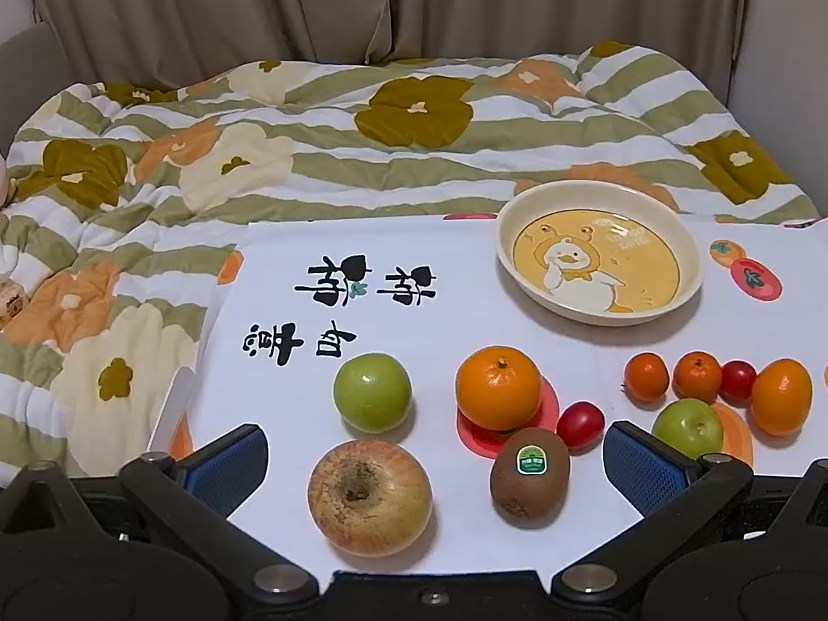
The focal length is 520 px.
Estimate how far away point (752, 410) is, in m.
0.33
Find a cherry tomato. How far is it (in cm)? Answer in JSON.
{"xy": [579, 424], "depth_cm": 33.6}
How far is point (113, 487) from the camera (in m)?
0.09
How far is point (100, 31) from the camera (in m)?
1.20
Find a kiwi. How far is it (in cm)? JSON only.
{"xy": [528, 473], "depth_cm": 29.8}
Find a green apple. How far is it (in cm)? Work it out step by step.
Position in the image: (373, 393)
Opposite edges: (358, 355), (387, 431)
Size in the image = √((387 − 358)² + (431 − 355)²) = 81 px
Physical size ≈ 5.5 cm
Depth = focal length × physical size / size in the image = 520 × 5.5 / 81 = 35.3 cm
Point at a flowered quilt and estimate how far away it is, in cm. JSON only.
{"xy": [316, 153], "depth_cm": 95.5}
